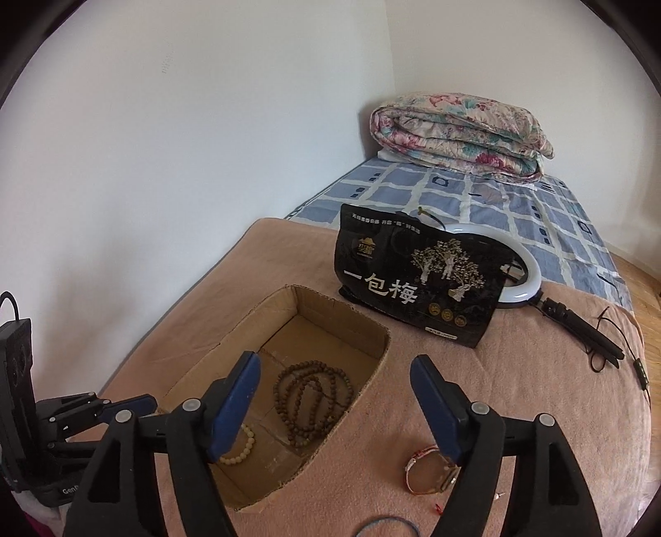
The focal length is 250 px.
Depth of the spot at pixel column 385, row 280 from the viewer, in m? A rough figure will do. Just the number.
0.34

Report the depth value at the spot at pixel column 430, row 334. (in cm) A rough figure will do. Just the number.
34

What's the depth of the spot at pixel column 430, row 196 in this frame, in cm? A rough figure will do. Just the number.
68

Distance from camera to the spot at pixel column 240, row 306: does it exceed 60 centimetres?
No.

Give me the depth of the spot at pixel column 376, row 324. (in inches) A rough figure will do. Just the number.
11

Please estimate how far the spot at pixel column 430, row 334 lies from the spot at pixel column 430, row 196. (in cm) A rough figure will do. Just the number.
50

